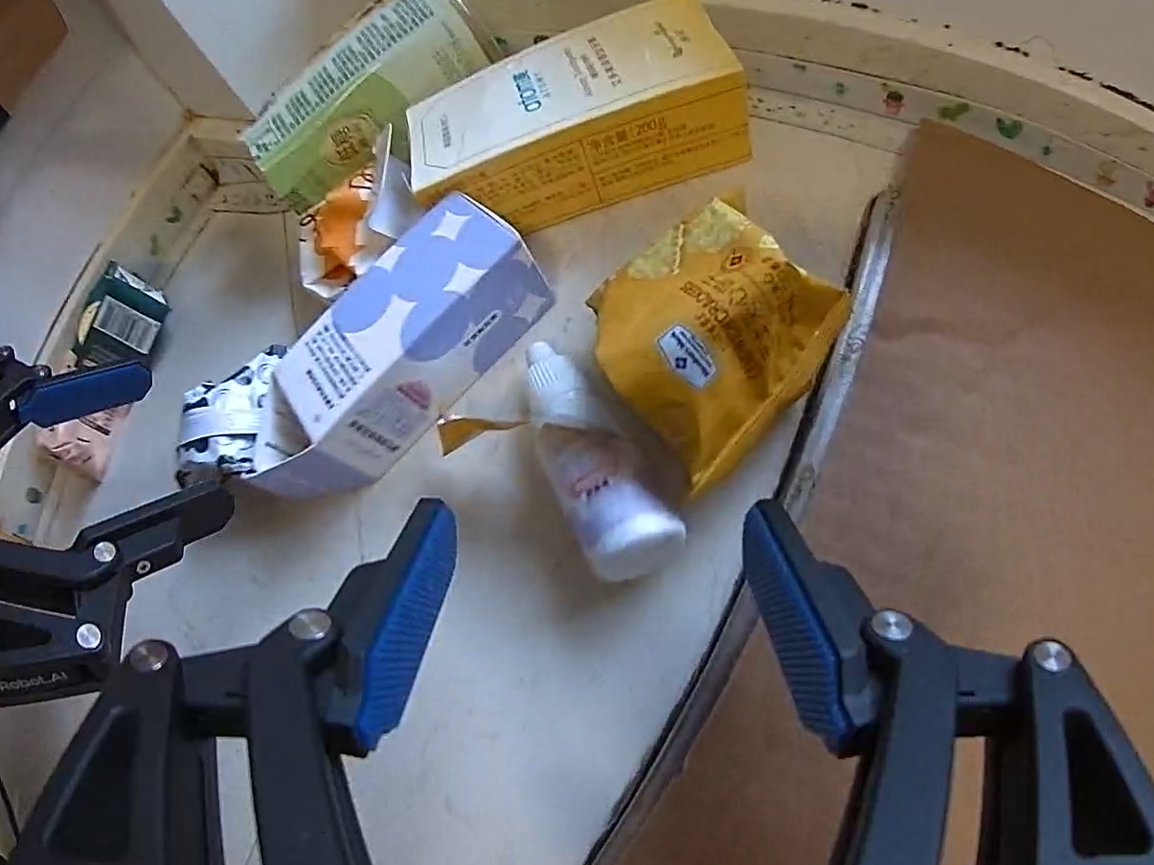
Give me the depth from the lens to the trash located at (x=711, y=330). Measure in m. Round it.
0.13 metres.

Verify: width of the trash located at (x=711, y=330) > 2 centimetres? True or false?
True.

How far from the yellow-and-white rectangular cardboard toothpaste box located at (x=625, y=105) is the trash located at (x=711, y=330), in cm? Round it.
7 centimetres.

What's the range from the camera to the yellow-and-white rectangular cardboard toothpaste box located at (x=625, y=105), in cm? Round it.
15 centimetres.

